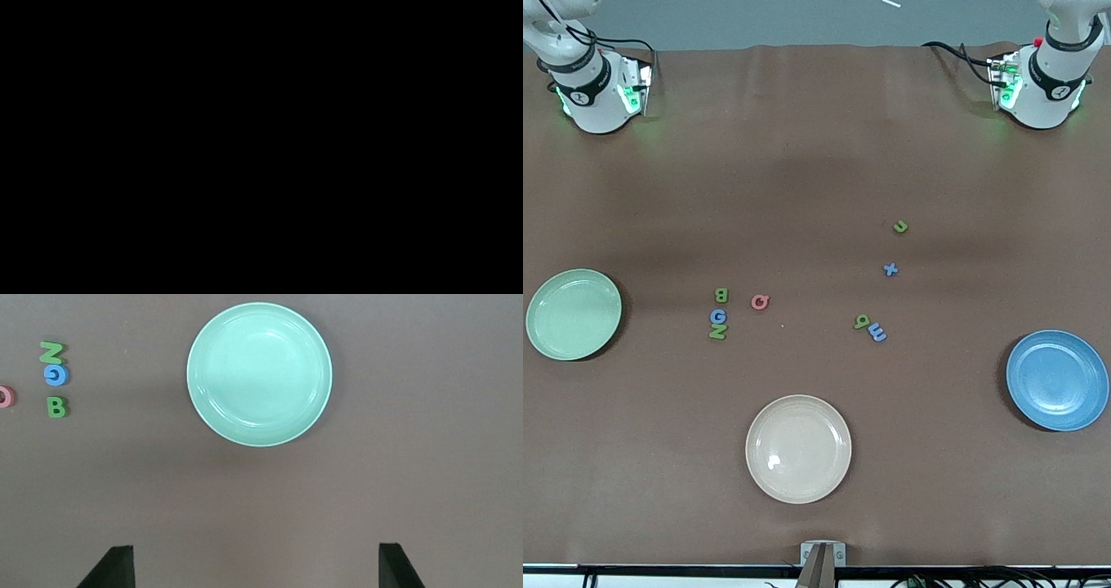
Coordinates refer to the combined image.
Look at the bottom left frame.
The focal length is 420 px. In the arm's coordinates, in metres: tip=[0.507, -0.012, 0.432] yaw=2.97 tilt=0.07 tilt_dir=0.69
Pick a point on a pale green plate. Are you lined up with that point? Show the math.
Pale green plate: pixel (259, 374)
Where the gripper would land: (287, 390)
Offset right in the image ≈ -0.039 m
Offset up in the image ≈ 0.023 m
Image right, in the arm's axes = (cos(yaw), sin(yaw)) = (cos(2.97), sin(2.97)) = (-0.985, 0.171)
Image up, in the arm's axes = (-sin(yaw), cos(yaw)) = (-0.171, -0.985)
Move = offset right × image right + offset up × image up = -0.039 × (-0.985, 0.171) + 0.023 × (-0.171, -0.985) = (0.034, -0.029) m
Goal = tip + move = (0.507, -0.012) + (0.034, -0.029) = (0.541, -0.041) m
Length of the move = √(0.034² + (-0.029)²) = 0.045 m
Lined up (within 0.02 m)? 0.045 ≥ 0.02, so no
